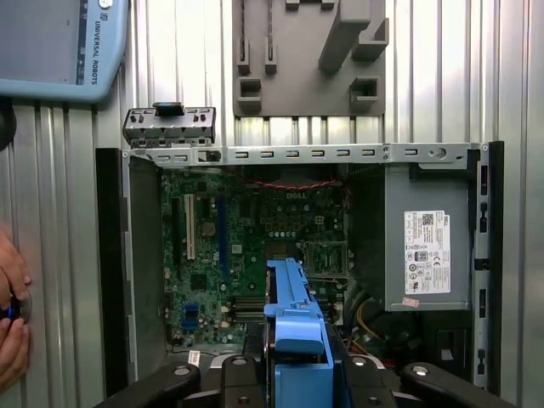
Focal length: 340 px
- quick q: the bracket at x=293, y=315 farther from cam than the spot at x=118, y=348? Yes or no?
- no
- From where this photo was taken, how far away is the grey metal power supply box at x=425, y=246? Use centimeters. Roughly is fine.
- about 31 cm
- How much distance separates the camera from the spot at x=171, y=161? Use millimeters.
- about 292 mm
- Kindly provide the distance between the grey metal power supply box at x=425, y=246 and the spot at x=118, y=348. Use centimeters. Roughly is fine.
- about 30 cm
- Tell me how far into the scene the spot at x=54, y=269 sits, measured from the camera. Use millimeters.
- about 473 mm
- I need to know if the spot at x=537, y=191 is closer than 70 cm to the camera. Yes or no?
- yes
